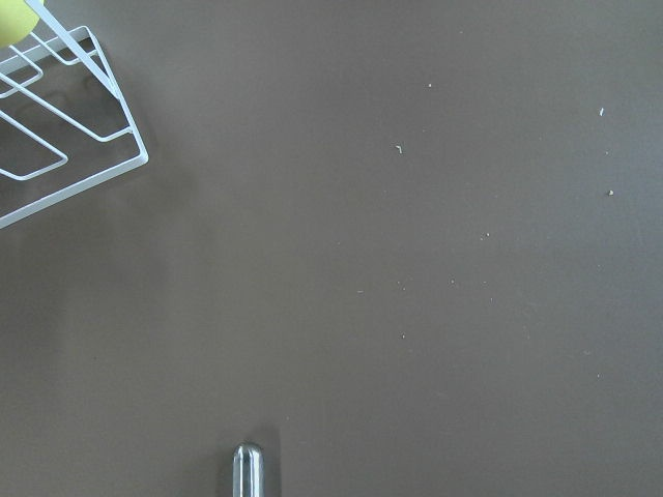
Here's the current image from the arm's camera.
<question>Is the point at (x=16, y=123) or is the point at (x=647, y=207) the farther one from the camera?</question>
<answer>point at (x=647, y=207)</answer>
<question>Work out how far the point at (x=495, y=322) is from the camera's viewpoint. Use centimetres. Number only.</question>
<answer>38.3</answer>
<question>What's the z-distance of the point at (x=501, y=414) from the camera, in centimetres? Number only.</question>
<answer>37.1</answer>
